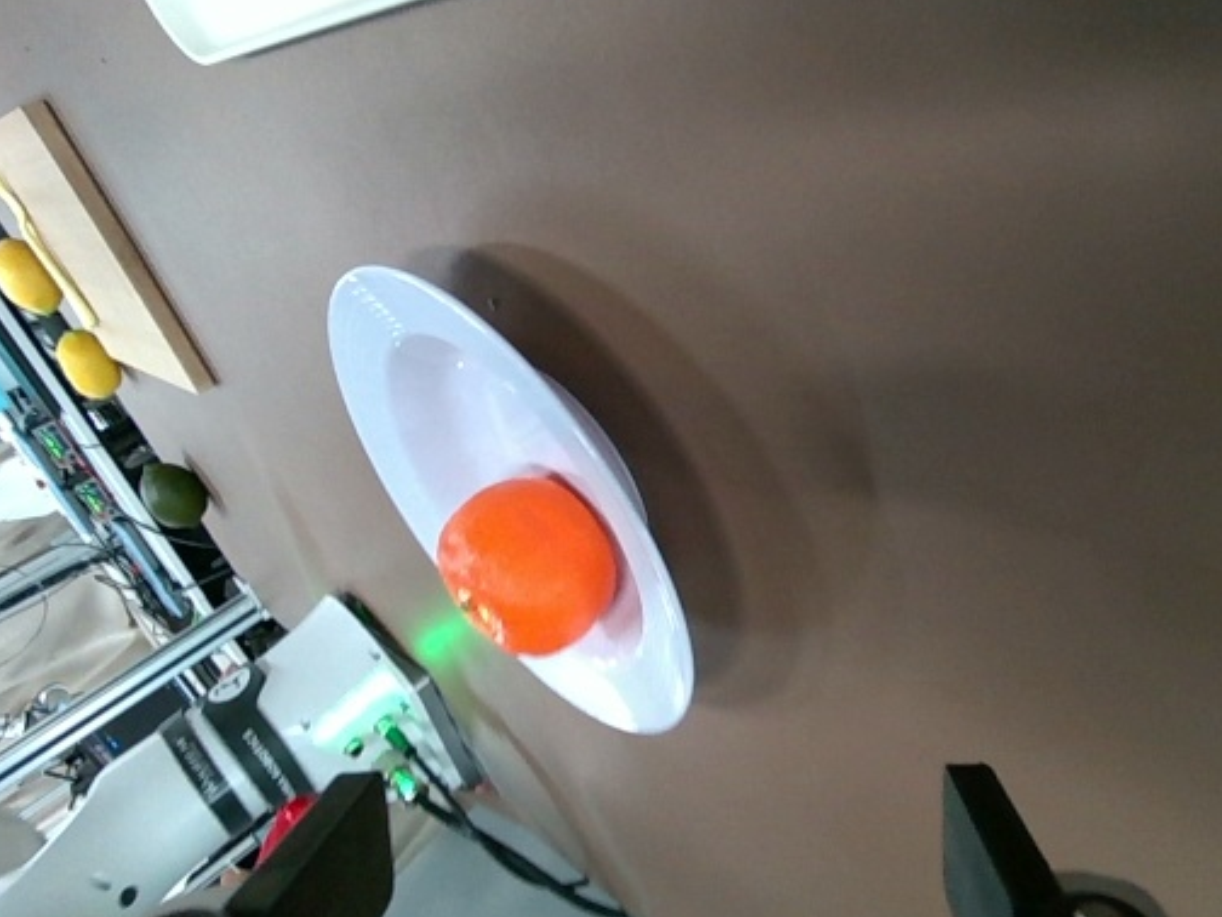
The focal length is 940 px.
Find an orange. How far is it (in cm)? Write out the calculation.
Pixel: (524, 566)
Edges: (476, 495), (588, 633)
Span in the image = sqrt((588 - 476)**2 + (633 - 495)**2) = 178 px
Physical span ~ 7.0 cm
Distance = focal length * physical span / span in the image = 940 * 7.0 / 178 = 37.0 cm
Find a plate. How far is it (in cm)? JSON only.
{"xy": [408, 374], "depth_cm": 40.2}
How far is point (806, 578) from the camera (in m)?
0.310
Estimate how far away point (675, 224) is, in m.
0.260
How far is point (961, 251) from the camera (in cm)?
20.0
